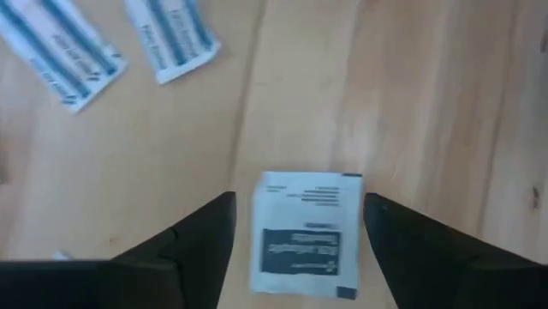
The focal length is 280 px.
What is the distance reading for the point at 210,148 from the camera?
0.420 ft

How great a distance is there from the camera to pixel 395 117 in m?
0.13

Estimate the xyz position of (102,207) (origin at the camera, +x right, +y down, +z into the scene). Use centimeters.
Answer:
(-7.8, 2.3, 12.6)

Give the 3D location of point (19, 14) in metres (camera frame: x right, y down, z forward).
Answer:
(-0.117, -0.065, 0.128)

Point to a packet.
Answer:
(304,233)

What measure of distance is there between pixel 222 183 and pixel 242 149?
0.02 meters

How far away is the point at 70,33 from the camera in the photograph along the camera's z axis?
128mm

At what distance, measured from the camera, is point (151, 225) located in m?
0.13

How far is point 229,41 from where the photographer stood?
0.13 m

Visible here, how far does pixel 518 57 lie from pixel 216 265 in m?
0.17

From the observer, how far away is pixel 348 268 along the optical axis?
0.11 metres

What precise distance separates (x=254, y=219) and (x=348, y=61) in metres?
0.08

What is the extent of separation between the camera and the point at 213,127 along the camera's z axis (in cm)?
12.8

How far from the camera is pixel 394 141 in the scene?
0.428 feet

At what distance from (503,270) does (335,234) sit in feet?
0.22
